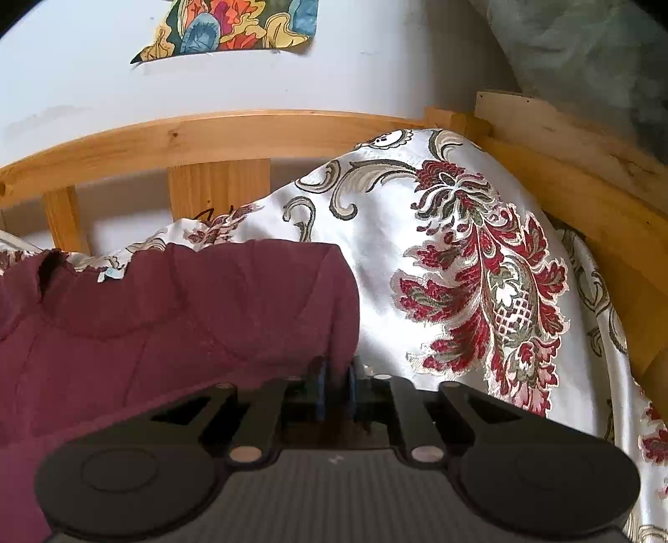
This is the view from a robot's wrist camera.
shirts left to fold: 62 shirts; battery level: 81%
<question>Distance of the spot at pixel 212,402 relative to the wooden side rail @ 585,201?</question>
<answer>30.2 cm</answer>
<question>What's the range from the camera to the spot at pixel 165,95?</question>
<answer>27.8 cm</answer>
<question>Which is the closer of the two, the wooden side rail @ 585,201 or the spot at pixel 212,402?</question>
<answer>the spot at pixel 212,402</answer>
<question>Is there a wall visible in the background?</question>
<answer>Yes, a pale one.</answer>
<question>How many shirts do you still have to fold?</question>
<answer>There are 62 shirts left to fold.</answer>
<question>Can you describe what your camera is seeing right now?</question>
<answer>My black gripper is holding a maroon garment in front of a wooden frame draped with shiny white fabric that has a red and gold floral pattern.</answer>
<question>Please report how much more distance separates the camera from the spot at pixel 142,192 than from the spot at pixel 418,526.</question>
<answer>26.4 cm</answer>
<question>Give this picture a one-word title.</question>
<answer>Laundry</answer>
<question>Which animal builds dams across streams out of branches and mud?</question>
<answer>Beavers build dams across streams out of branches and mud.</answer>
